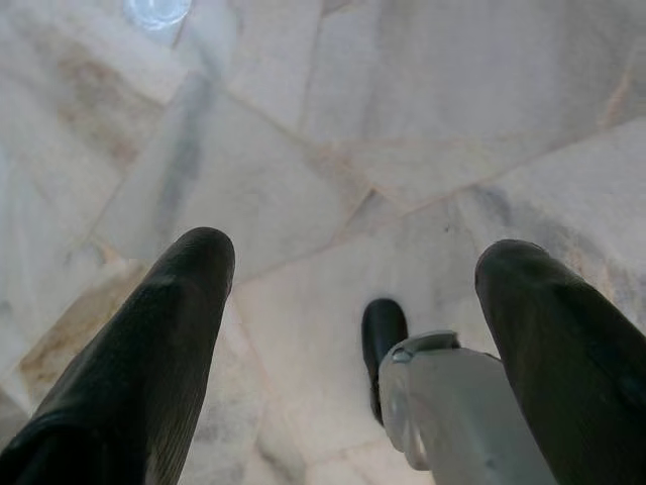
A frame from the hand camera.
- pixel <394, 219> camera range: 25 in
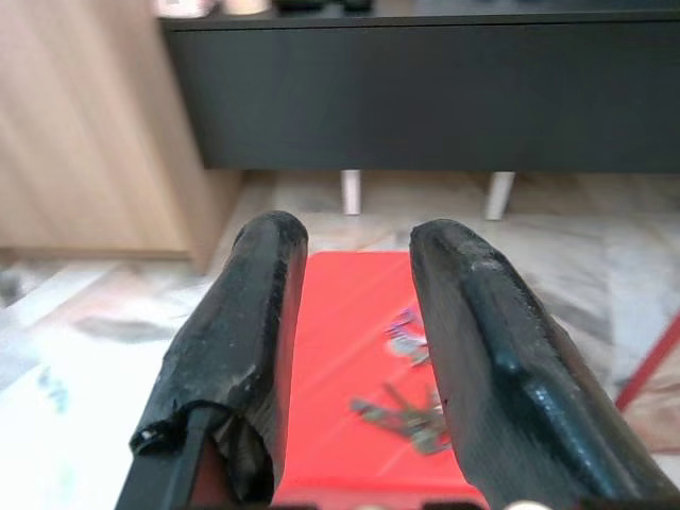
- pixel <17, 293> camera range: 43 in
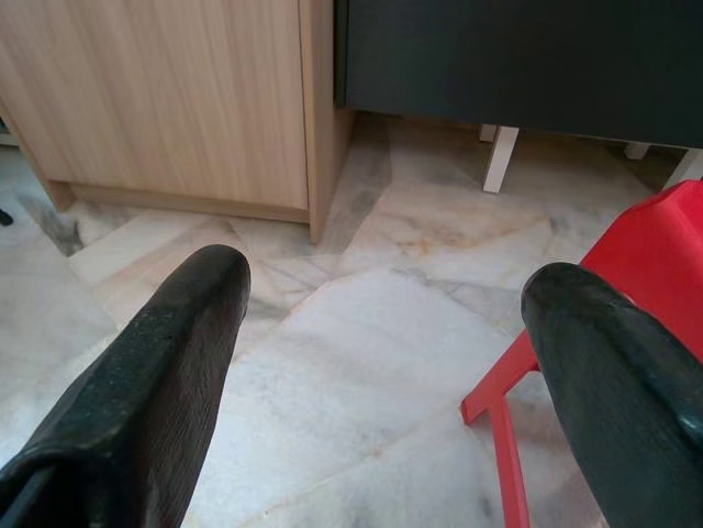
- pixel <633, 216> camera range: 14 in
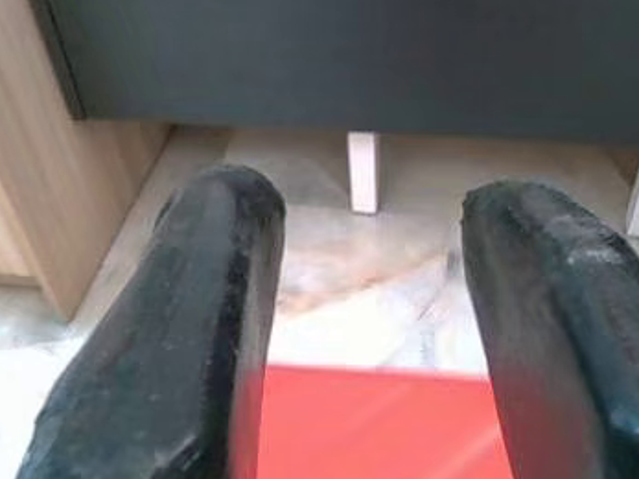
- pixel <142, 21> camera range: 33 in
